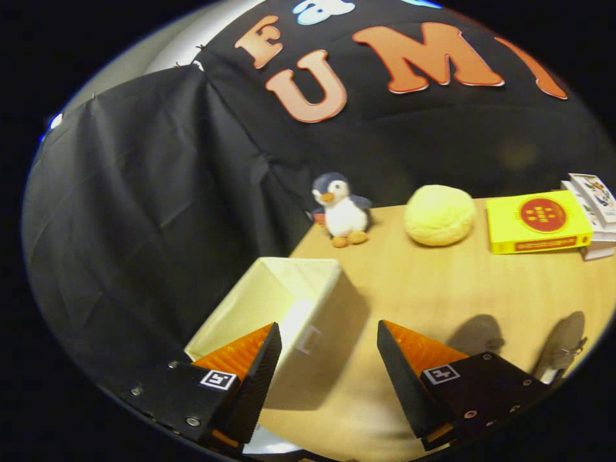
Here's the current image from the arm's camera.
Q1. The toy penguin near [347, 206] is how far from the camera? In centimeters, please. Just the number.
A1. 57.0

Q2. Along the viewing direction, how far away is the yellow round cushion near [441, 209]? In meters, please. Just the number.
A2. 0.394

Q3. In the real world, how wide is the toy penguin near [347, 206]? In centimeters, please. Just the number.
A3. 13.0

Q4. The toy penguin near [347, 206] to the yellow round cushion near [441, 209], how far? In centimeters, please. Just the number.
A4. 25.7

